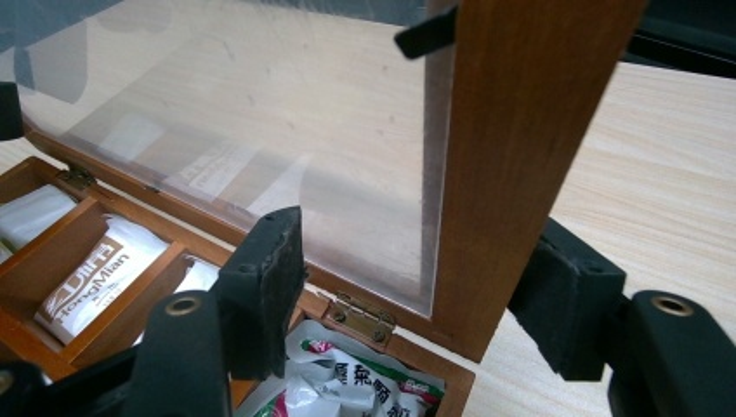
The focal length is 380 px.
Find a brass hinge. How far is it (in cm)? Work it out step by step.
Location: (353, 317)
Opposite edges: (330, 305), (392, 333)
Size in pixels = √((392 - 330)² + (333 - 305)²) = 68 px
Real size ≈ 2.5 cm
Distance = focal length · real size / size in pixels = 380 · 2.5 / 68 = 14.0 cm
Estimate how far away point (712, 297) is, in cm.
18.3
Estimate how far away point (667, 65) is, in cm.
74.4
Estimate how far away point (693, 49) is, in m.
0.70
